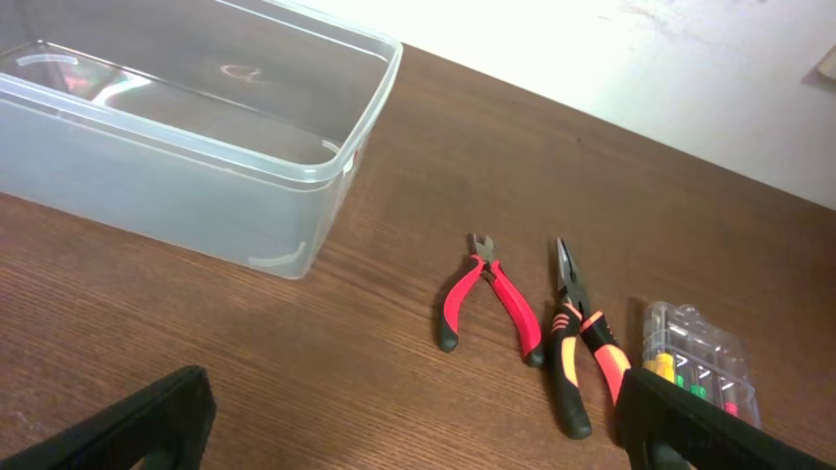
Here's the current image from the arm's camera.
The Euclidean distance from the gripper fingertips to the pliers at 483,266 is 22.5 centimetres.
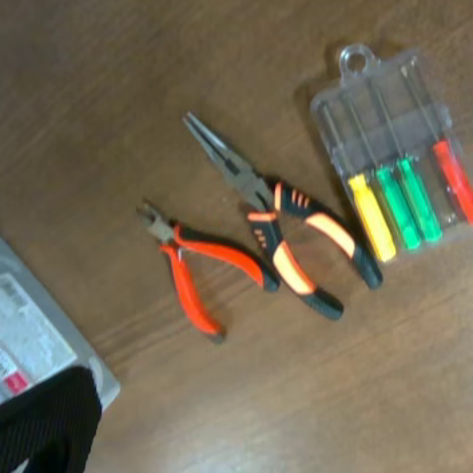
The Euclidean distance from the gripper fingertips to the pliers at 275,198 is 19.3 centimetres.
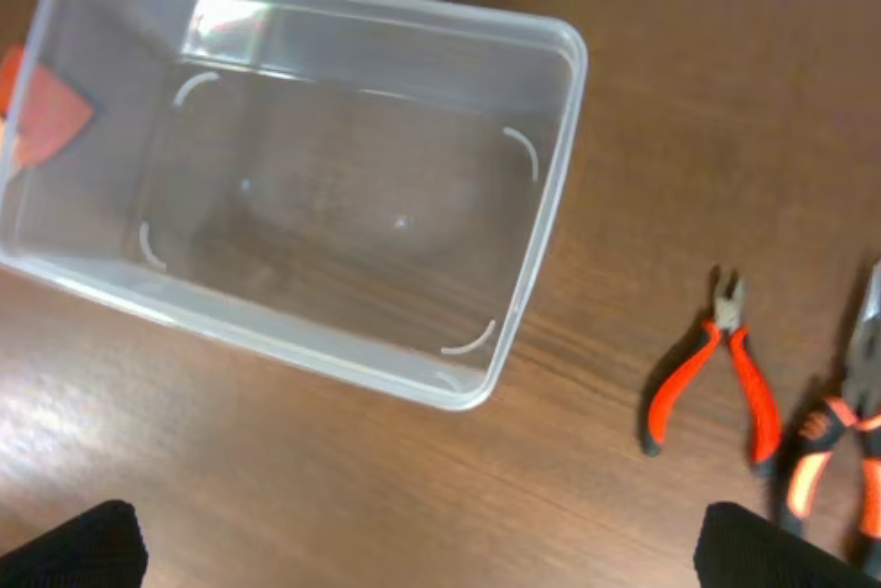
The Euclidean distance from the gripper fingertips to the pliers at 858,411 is 31.3 centimetres.
